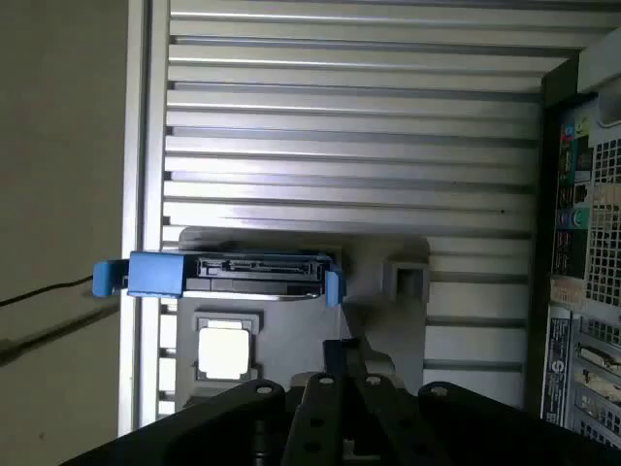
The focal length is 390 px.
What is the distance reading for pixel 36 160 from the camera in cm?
117.2

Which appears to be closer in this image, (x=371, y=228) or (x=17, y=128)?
(x=371, y=228)

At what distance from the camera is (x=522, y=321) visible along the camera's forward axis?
0.339m

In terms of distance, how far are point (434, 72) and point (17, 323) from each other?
135.5 centimetres

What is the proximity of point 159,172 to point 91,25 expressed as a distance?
113.5 centimetres

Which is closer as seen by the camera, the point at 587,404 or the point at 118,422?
the point at 587,404

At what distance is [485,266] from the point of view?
0.339 meters

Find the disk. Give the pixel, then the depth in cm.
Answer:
(256, 267), 18.7 cm

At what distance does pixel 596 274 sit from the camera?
0.881ft

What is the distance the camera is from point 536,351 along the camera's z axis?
0.330m

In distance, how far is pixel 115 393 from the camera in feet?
3.712

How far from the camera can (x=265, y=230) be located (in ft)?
1.120

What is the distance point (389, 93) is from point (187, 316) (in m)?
0.265

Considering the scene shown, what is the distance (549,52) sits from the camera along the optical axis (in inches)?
13.16

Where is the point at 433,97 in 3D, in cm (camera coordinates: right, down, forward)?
(10.9, -12.4, 33.8)

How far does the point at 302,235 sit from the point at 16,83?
1324 mm

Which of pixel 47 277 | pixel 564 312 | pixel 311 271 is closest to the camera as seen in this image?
pixel 311 271

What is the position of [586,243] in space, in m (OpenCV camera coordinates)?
(0.205, 0.004, 0.282)
